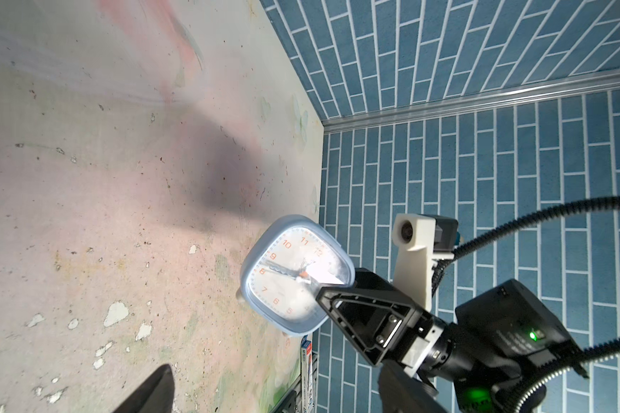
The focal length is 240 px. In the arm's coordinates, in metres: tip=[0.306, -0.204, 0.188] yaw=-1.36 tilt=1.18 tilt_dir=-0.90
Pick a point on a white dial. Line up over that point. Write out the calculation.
White dial: at (276, 282)
Spot straight below the gripper: (51, 302)
Gap right in the picture: about 0.113 m
Gap up in the picture: about -0.002 m
Picture right, in the arm's axes = (cos(yaw), sin(yaw)) = (cos(-1.36), sin(-1.36)) = (0.209, -0.978)
Picture up, in the arm's axes = (-sin(yaw), cos(yaw)) = (0.978, 0.209)
Move = gap right * picture right + gap up * picture up = 0.113 * (0.209, -0.978) + (-0.002) * (0.978, 0.209) = (0.022, -0.111) m
Goal = tip + move = (0.306, -0.204) + (0.022, -0.111) = (0.328, -0.315) m
Distance to move = sqrt(0.022^2 + (-0.111)^2) = 0.113 m
Already lined up (within 0.02 m)? 0.113 >= 0.02, so no
